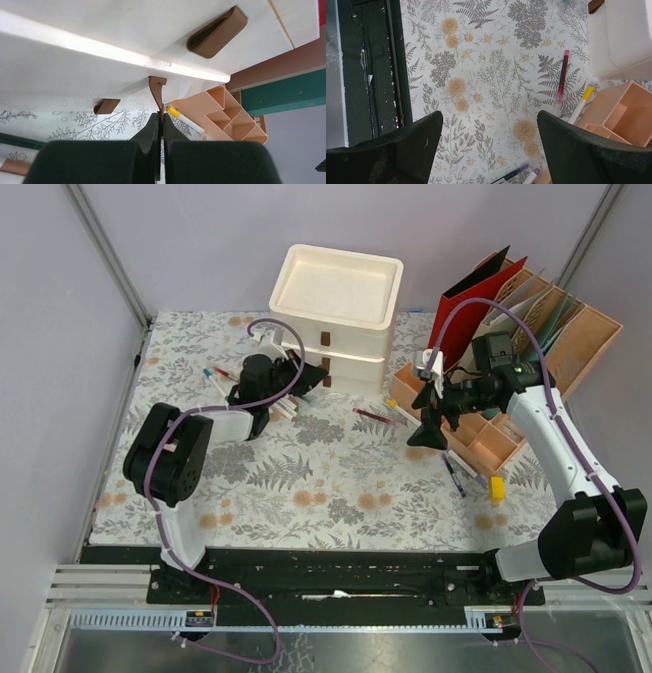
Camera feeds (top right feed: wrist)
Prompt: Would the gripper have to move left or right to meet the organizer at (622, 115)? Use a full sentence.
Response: Relative to the end effector, the organizer at (622, 115) falls on the right.

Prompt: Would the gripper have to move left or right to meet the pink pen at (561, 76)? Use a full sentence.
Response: Relative to the end effector, the pink pen at (561, 76) falls on the right.

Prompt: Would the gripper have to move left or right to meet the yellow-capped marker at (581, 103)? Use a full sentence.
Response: Relative to the end effector, the yellow-capped marker at (581, 103) falls on the right.

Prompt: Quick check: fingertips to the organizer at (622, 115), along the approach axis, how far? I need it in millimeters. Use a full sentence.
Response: For the fingertips to be even with the organizer at (622, 115), the arm must advance 95 mm.

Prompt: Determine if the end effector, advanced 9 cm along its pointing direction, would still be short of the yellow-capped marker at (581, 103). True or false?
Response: true

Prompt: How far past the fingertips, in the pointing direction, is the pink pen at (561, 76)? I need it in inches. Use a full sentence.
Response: In the pointing direction, the distance still to close between the jaws and the pink pen at (561, 76) is 6.5 in.

